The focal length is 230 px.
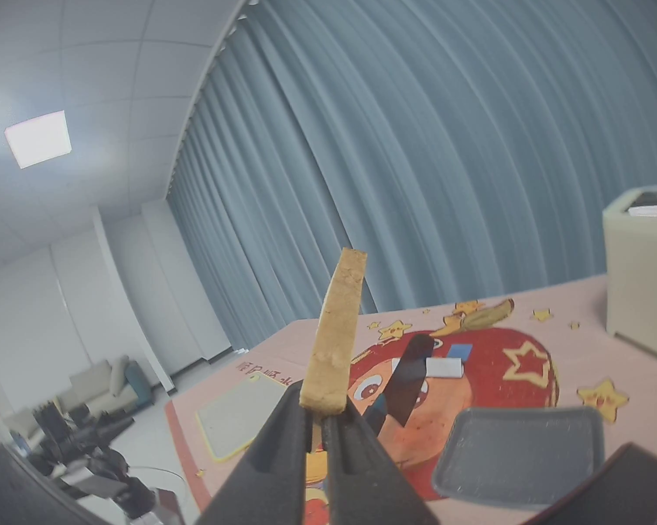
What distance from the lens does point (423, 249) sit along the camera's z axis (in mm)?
1028

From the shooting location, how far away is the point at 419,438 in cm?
20.8

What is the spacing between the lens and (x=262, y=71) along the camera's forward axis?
3.827 ft

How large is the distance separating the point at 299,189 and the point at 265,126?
50.4cm

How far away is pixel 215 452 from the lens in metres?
0.282

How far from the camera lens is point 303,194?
4.301 feet

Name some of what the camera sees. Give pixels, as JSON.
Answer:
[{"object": "bread", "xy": [335, 337]}]

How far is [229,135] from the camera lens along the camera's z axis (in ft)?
5.264

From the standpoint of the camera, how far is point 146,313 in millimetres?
2784

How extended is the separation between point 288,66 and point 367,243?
1.120 metres

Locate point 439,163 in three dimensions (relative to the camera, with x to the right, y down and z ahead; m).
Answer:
(0.443, -0.397, 0.819)

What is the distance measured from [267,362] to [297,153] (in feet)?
3.637

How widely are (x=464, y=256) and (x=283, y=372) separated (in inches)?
32.69

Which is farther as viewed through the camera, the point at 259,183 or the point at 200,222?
the point at 200,222

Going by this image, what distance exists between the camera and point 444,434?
0.654 ft

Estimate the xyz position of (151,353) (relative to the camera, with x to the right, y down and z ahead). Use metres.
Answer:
(-2.371, 1.209, 2.396)

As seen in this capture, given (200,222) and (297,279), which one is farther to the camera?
(200,222)

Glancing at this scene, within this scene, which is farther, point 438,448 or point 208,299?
point 208,299
